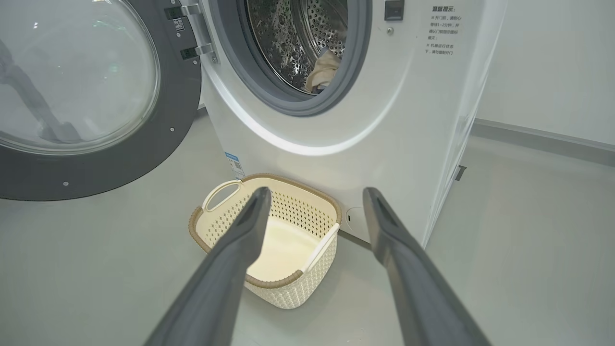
Of the grey gasket at pixel column 355, row 72 and the clothes at pixel column 321, row 72, the camera is farther from the clothes.
The spot at column 447, row 13 appears at a camera distance of 0.24 metres.
A straight line from the spot at column 507, row 222 to the grey gasket at pixel column 355, row 72 would be 0.54 metres long.
The spot at column 507, row 222 sits deeper in the scene than the spot at column 61, row 51, by 0.25 metres.
